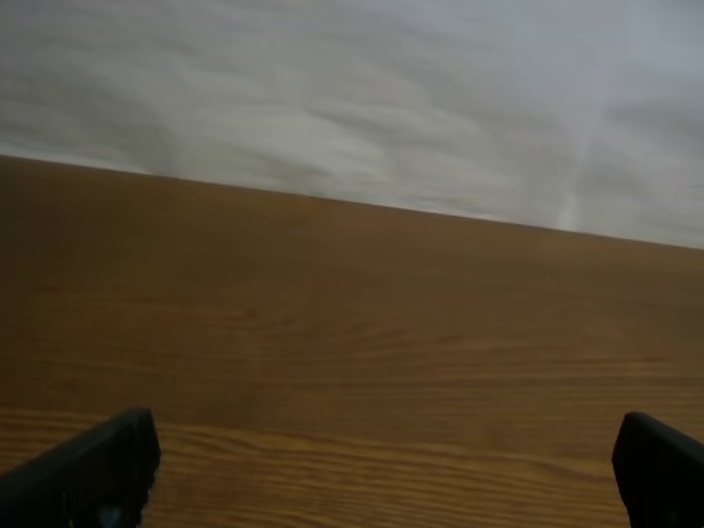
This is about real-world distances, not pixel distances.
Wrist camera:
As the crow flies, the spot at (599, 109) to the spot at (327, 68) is 13.1 in.
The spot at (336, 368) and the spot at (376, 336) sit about 2.1 in from each other.
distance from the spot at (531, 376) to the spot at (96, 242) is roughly 17.0 in
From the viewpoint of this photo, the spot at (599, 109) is 22.2 in away.
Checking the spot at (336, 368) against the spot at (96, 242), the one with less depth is the spot at (336, 368).
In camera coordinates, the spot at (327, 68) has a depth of 22.2 in.
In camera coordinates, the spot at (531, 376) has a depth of 14.9 in.
